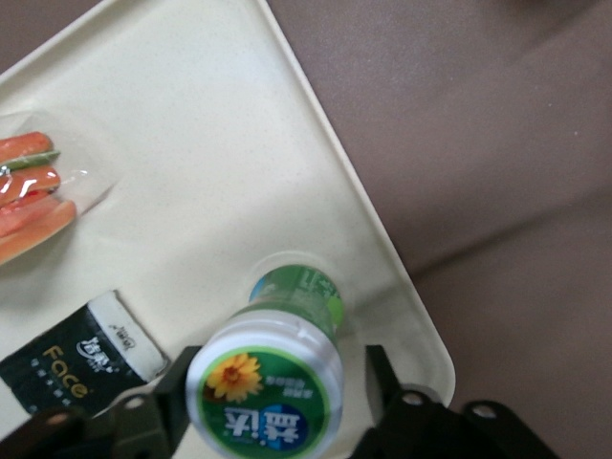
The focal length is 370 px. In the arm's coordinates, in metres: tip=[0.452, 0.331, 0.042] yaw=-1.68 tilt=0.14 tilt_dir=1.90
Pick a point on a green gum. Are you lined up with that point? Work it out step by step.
Green gum: pixel (273, 367)
Spot straight below the gripper: (287, 356)
Gap right in the image: about 0.002 m
Gap up in the image: about 0.014 m (measured parallel to the ground, though from here the point appears below the landing spot)
Image right, in the arm's axes = (cos(yaw), sin(yaw)) = (cos(-1.68), sin(-1.68)) = (-0.109, -0.994)
Image up, in the arm's axes = (-sin(yaw), cos(yaw)) = (0.994, -0.109)
Move = gap right * image right + gap up * image up = 0.002 * (-0.109, -0.994) + 0.014 * (0.994, -0.109) = (0.014, -0.004) m
New position = tip + move = (0.452, 0.331) + (0.014, -0.004) = (0.466, 0.327) m
Distance to move = sqrt(0.014^2 + (-0.004)^2) = 0.015 m
Lined up (within 0.02 m)? 0.015 < 0.02, so yes
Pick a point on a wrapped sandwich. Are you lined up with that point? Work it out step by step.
Wrapped sandwich: pixel (29, 196)
Spot straight below the gripper: (287, 356)
Gap right in the image: about -0.137 m
Gap up in the image: about 0.066 m
Image right, in the arm's axes = (cos(yaw), sin(yaw)) = (cos(-1.68), sin(-1.68)) = (-0.109, -0.994)
Image up, in the arm's axes = (-sin(yaw), cos(yaw)) = (0.994, -0.109)
Move = gap right * image right + gap up * image up = -0.137 * (-0.109, -0.994) + 0.066 * (0.994, -0.109) = (0.081, 0.129) m
New position = tip + move = (0.452, 0.331) + (0.081, 0.129) = (0.533, 0.460) m
Distance to move = sqrt(0.081^2 + 0.129^2) = 0.152 m
Lined up (within 0.02 m)? 0.152 >= 0.02, so no
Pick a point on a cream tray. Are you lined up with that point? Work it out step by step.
Cream tray: pixel (192, 143)
Spot straight below the gripper: (287, 356)
Gap right in the image: about -0.057 m
Gap up in the image: about 0.090 m
Image right, in the arm's axes = (cos(yaw), sin(yaw)) = (cos(-1.68), sin(-1.68)) = (-0.109, -0.994)
Image up, in the arm's axes = (-sin(yaw), cos(yaw)) = (0.994, -0.109)
Move = gap right * image right + gap up * image up = -0.057 * (-0.109, -0.994) + 0.090 * (0.994, -0.109) = (0.096, 0.047) m
New position = tip + move = (0.452, 0.331) + (0.096, 0.047) = (0.548, 0.378) m
Distance to move = sqrt(0.096^2 + 0.047^2) = 0.107 m
Lined up (within 0.02 m)? 0.107 >= 0.02, so no
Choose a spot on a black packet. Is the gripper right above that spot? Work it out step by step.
Black packet: pixel (81, 359)
Spot straight below the gripper: (287, 356)
Gap right in the image: about -0.115 m
Gap up in the image: about -0.019 m
Image right, in the arm's axes = (cos(yaw), sin(yaw)) = (cos(-1.68), sin(-1.68)) = (-0.109, -0.994)
Image up, in the arm's axes = (-sin(yaw), cos(yaw)) = (0.994, -0.109)
Move = gap right * image right + gap up * image up = -0.115 * (-0.109, -0.994) + (-0.019) * (0.994, -0.109) = (-0.006, 0.116) m
New position = tip + move = (0.452, 0.331) + (-0.006, 0.116) = (0.446, 0.447) m
Distance to move = sqrt((-0.006)^2 + 0.116^2) = 0.116 m
Lined up (within 0.02 m)? 0.116 >= 0.02, so no
